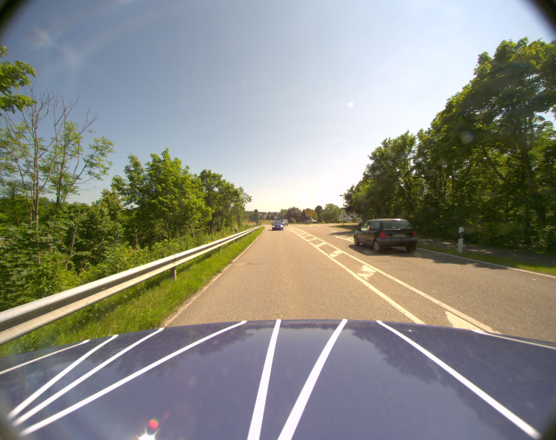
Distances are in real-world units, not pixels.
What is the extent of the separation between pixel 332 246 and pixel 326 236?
626 cm

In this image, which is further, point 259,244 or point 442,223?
point 442,223

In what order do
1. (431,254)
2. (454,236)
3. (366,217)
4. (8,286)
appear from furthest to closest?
(366,217) → (454,236) → (431,254) → (8,286)

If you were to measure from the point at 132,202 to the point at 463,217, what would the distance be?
1000 inches

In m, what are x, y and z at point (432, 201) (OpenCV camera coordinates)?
(13.85, -1.90, 17.67)

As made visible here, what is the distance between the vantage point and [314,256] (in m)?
8.36

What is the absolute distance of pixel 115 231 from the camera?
12.2 m

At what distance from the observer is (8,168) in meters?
7.83

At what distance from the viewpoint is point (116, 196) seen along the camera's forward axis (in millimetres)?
13679

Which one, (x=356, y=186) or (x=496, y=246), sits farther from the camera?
(x=356, y=186)

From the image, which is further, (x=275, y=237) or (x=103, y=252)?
(x=275, y=237)

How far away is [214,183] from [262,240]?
14.5 metres

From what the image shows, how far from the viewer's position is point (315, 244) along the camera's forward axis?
12.0m

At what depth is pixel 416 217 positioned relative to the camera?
20606 mm

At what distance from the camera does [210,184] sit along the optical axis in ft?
85.9

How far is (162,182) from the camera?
1579 cm

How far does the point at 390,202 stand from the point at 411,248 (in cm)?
2466

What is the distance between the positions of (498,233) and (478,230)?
1.71m

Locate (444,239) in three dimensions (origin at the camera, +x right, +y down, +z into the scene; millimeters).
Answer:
(13733, 1387, 16228)

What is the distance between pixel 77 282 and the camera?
6537 millimetres

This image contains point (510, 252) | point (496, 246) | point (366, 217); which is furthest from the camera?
point (366, 217)

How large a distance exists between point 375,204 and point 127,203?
3002cm

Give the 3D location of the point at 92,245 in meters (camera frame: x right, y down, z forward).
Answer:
(-10.78, 1.35, 11.25)
